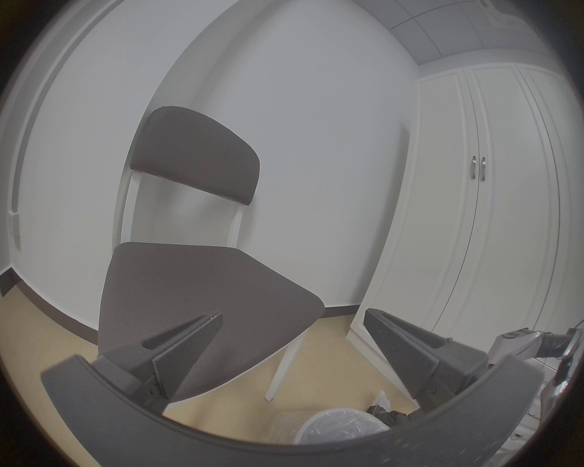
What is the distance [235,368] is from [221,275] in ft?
0.68

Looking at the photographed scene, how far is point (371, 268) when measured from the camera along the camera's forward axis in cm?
109.5

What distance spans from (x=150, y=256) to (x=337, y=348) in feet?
3.04

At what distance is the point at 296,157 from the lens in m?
0.68

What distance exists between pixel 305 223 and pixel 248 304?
58.5 centimetres

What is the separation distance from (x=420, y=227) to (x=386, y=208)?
1.468 feet

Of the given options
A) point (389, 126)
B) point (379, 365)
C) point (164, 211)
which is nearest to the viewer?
point (164, 211)

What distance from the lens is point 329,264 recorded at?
91.2cm

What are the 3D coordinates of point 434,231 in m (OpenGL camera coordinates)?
(0.629, 0.011, -0.546)

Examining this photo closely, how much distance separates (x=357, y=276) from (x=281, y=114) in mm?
1079

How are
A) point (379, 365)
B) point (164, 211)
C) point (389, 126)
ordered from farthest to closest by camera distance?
point (389, 126), point (379, 365), point (164, 211)

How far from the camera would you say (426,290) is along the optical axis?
521 millimetres

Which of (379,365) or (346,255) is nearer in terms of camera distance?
(379,365)

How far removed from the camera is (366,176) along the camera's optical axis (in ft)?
2.89

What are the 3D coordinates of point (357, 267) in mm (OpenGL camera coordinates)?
(451, -233, -1025)

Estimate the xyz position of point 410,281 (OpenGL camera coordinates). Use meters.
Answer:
(0.544, -0.217, -0.601)

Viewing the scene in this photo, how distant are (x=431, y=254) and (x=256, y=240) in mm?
787

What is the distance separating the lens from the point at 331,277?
3.103 feet

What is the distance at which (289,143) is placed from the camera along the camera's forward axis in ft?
2.15

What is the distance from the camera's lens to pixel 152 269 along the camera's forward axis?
0.710ft

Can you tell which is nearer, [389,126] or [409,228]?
[409,228]

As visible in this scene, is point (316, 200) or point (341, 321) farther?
point (341, 321)

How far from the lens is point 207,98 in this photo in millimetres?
468
